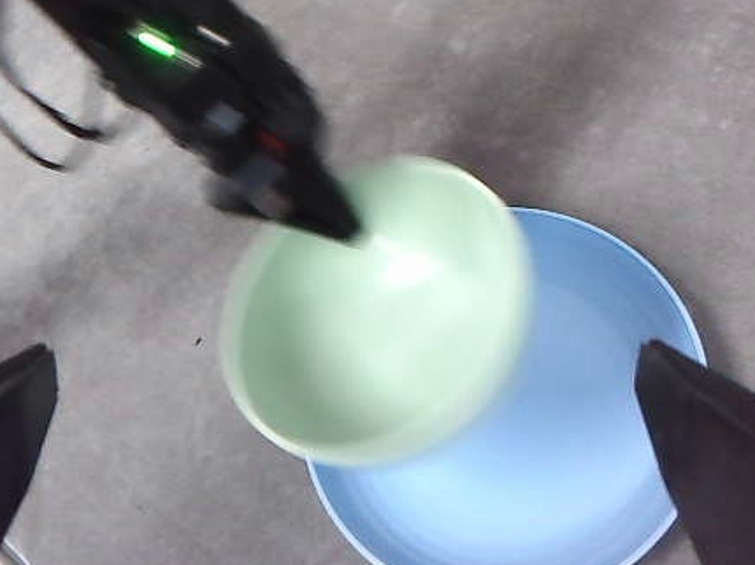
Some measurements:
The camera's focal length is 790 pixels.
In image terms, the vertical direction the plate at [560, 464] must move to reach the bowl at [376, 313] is up.
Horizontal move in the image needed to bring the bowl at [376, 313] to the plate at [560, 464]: right.
